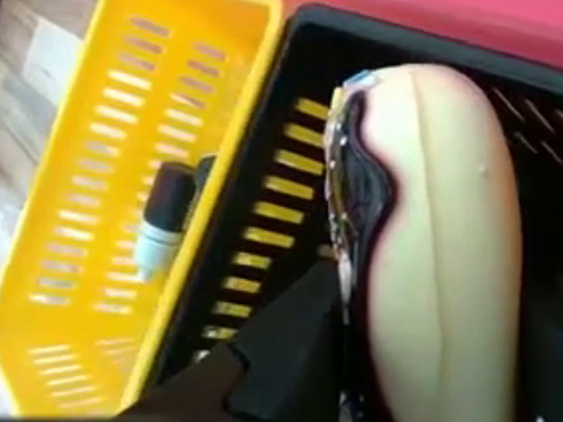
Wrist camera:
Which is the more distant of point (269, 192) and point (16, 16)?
Point (16, 16)
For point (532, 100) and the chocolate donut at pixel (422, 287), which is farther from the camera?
Point (532, 100)
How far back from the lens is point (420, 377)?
86 mm
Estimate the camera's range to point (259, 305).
171 mm
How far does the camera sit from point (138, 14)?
240 mm
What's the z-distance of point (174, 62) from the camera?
252 mm
